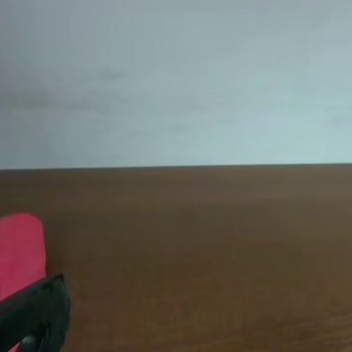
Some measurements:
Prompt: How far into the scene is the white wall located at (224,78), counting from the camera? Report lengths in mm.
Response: About 569 millimeters.

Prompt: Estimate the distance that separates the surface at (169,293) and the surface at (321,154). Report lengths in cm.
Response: About 47.3 centimeters.

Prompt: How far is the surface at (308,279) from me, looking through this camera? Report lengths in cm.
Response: About 36.3 centimeters.

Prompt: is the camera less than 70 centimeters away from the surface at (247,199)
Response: Yes.

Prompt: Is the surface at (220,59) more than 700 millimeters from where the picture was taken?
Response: No.

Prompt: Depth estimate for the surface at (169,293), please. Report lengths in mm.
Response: About 352 millimeters.

